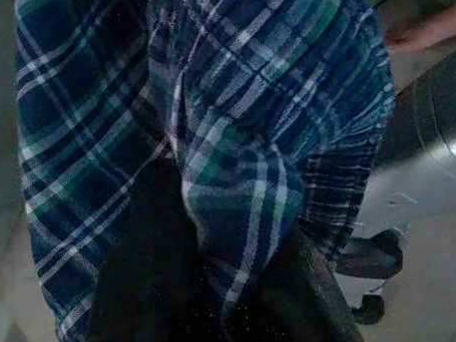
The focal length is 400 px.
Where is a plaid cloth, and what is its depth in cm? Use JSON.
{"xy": [212, 42], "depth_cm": 6.6}
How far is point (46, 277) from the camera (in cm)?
9.9
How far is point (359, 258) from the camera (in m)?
0.389
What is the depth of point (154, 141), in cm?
10.3
